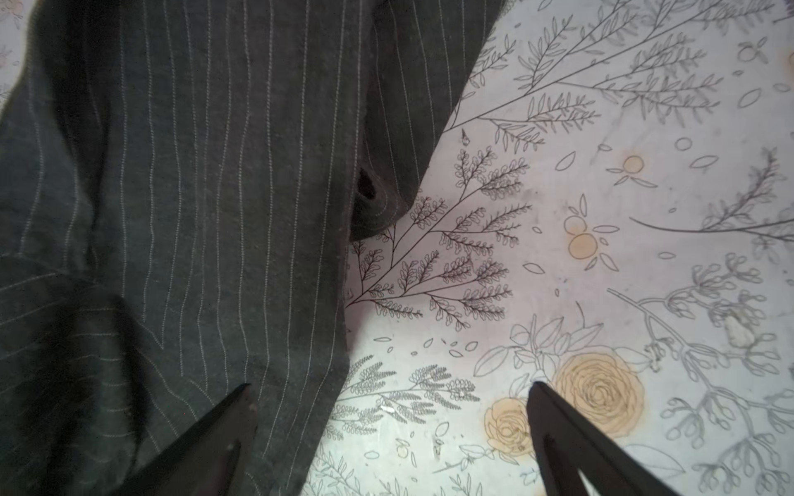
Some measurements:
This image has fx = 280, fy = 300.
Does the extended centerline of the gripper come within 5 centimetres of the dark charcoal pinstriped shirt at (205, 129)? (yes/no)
no
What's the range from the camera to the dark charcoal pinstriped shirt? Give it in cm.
~11.4 centimetres
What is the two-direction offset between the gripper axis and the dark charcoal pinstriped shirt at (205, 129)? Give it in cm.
left by 7.5 centimetres / up by 7.4 centimetres
